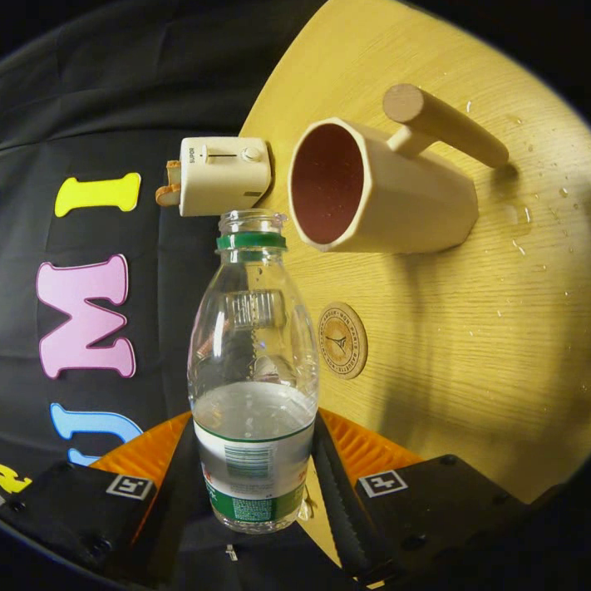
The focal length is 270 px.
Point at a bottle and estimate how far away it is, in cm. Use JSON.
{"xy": [253, 352], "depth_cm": 10.4}
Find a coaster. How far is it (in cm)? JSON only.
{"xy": [342, 334], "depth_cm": 29.9}
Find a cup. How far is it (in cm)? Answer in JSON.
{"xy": [382, 199], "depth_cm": 9.6}
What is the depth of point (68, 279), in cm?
60.3
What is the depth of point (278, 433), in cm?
10.1
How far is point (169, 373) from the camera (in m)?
0.63
